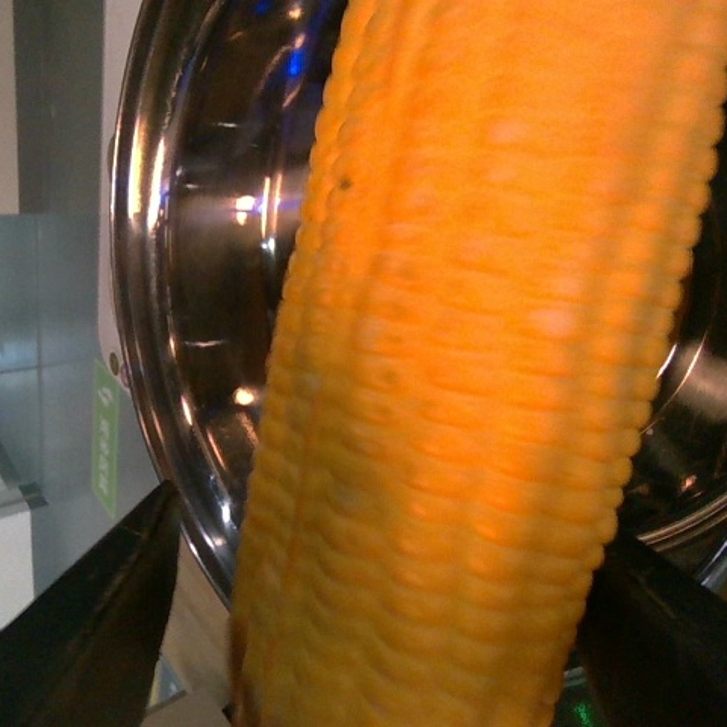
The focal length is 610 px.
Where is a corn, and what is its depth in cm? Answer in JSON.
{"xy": [477, 364], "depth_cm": 6.7}
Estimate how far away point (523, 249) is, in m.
0.07
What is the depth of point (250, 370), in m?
0.25
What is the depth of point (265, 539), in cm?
8.6
